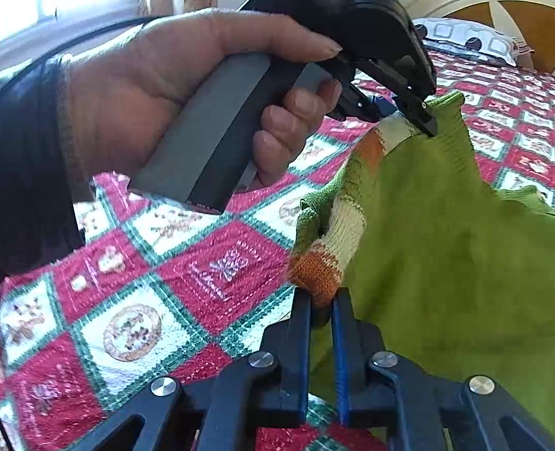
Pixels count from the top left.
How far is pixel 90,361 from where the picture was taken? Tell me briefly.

Its depth is about 19.6 cm.

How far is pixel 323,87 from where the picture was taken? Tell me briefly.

Its depth is about 16.0 cm.

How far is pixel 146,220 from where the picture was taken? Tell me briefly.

Its depth is about 32.6 cm.

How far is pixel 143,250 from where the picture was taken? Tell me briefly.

Its depth is about 28.9 cm.

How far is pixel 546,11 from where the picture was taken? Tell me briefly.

Its depth is about 82.1 cm.

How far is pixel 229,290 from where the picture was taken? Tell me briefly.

Its depth is about 24.4 cm.

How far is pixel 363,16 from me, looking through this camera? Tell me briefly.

Maybe 13.0 cm.

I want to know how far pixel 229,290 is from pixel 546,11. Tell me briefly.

~178.3 cm

